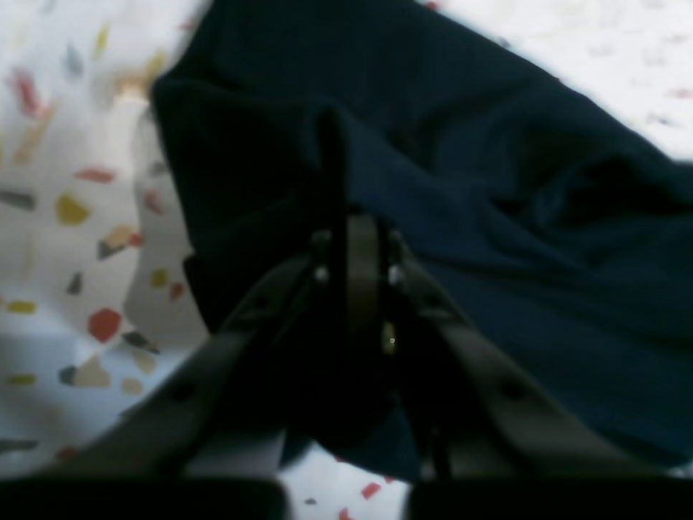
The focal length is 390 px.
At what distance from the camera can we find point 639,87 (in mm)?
248

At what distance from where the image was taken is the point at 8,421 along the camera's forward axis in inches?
6.55

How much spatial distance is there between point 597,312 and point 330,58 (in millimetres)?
195

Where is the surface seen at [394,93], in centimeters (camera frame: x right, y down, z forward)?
(2.4, -8.2, 19.4)

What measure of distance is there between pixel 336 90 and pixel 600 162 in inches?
5.95

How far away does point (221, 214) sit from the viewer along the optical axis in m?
0.169

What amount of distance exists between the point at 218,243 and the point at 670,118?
0.973 ft

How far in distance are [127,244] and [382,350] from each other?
0.134 metres

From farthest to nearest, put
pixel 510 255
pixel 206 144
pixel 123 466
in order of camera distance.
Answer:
pixel 510 255 → pixel 206 144 → pixel 123 466

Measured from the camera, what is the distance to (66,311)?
6.73 inches

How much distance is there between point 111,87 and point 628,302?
0.937ft

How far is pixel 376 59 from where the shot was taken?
0.191 m

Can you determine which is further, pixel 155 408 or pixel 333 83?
pixel 333 83

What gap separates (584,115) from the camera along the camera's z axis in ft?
0.715

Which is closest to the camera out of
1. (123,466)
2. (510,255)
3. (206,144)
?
(123,466)

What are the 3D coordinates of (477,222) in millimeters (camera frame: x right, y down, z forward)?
(67, -19, 199)

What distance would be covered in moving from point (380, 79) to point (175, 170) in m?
0.106

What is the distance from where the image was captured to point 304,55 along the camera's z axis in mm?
183

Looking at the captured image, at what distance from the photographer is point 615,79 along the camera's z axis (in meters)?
0.243

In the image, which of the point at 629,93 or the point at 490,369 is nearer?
the point at 490,369

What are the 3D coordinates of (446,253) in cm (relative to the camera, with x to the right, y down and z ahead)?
(5.0, -0.3, 19.6)

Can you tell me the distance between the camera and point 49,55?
0.166 meters

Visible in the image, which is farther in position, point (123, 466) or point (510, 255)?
point (510, 255)
